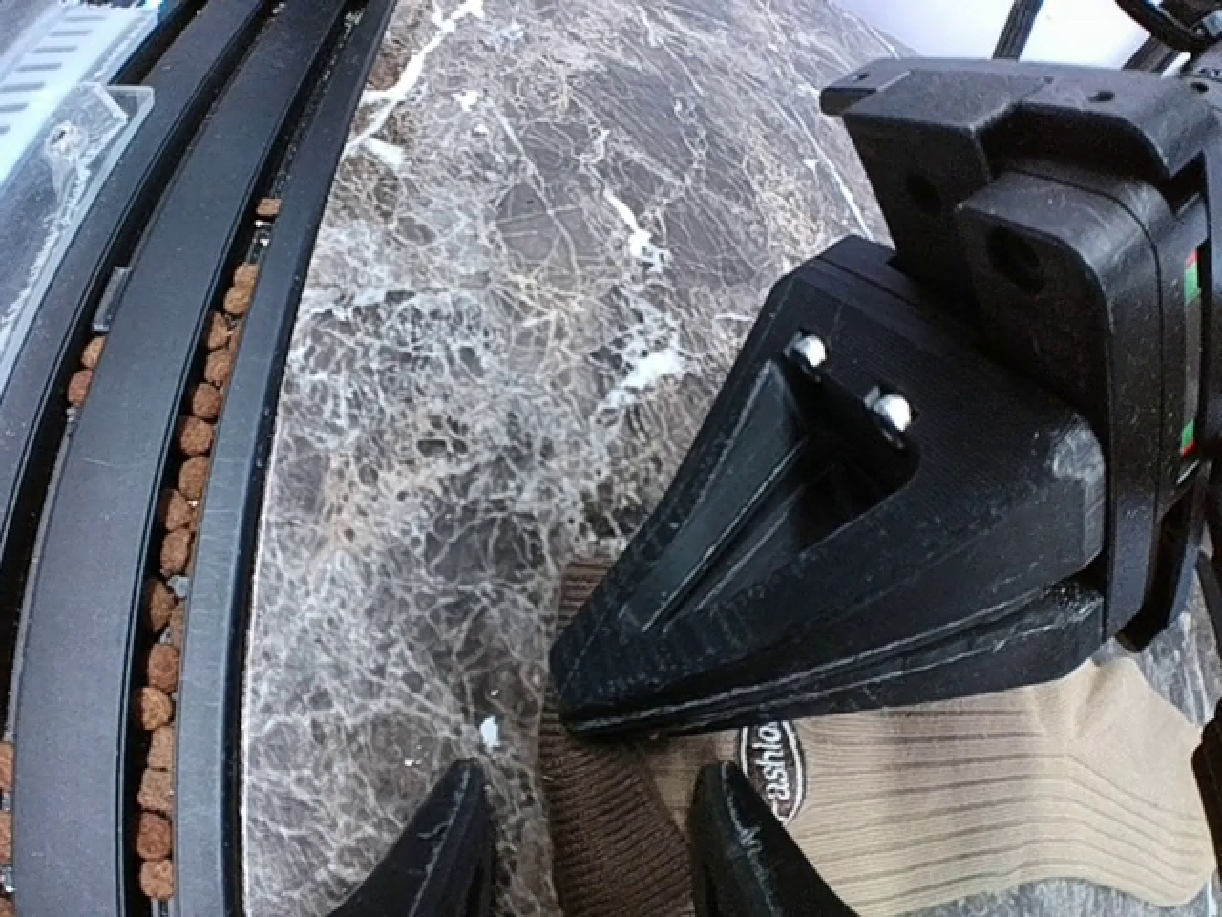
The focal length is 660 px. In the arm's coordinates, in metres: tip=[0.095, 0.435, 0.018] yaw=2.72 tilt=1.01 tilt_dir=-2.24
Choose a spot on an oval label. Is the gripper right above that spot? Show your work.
Oval label: pixel (770, 759)
Where the gripper would land: (587, 792)
Offset right in the picture: about 0.038 m
Offset up in the picture: about 0.005 m
Picture right, in the arm's axes = (cos(yaw), sin(yaw)) = (cos(2.72), sin(2.72)) = (-0.912, 0.409)
Picture up, in the arm's axes = (-sin(yaw), cos(yaw)) = (-0.409, -0.912)
Move = offset right * picture right + offset up * picture up = 0.038 * (-0.912, 0.409) + 0.005 * (-0.409, -0.912) = (-0.037, 0.011) m
Target = tip + move = (0.095, 0.435) + (-0.037, 0.011) = (0.058, 0.446) m
Distance to move = sqrt((-0.037)^2 + 0.011^2) = 0.039 m
Lined up (within 0.02 m)? 0.039 >= 0.02, so no
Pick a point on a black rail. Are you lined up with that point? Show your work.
Black rail: pixel (73, 801)
Where the gripper would land: (587, 792)
Offset right in the picture: about -0.084 m
Offset up in the picture: about -0.013 m
Picture right, in the arm's axes = (cos(yaw), sin(yaw)) = (cos(2.72), sin(2.72)) = (-0.912, 0.409)
Picture up, in the arm's axes = (-sin(yaw), cos(yaw)) = (-0.409, -0.912)
Move = offset right * picture right + offset up * picture up = -0.084 * (-0.912, 0.409) + (-0.013) * (-0.409, -0.912) = (0.082, -0.022) m
Target = tip + move = (0.095, 0.435) + (0.082, -0.022) = (0.177, 0.413) m
Distance to move = sqrt(0.082^2 + (-0.022)^2) = 0.085 m
Lined up (within 0.02 m)? 0.085 >= 0.02, so no
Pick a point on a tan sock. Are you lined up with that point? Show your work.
Tan sock: pixel (930, 803)
Where the gripper would land: (587, 792)
Offset right in the picture: about 0.084 m
Offset up in the picture: about -0.009 m
Picture right, in the arm's axes = (cos(yaw), sin(yaw)) = (cos(2.72), sin(2.72)) = (-0.912, 0.409)
Picture up, in the arm's axes = (-sin(yaw), cos(yaw)) = (-0.409, -0.912)
Move = offset right * picture right + offset up * picture up = 0.084 * (-0.912, 0.409) + (-0.009) * (-0.409, -0.912) = (-0.073, 0.043) m
Target = tip + move = (0.095, 0.435) + (-0.073, 0.043) = (0.022, 0.478) m
Distance to move = sqrt((-0.073)^2 + 0.043^2) = 0.085 m
Lined up (within 0.02 m)? 0.085 >= 0.02, so no
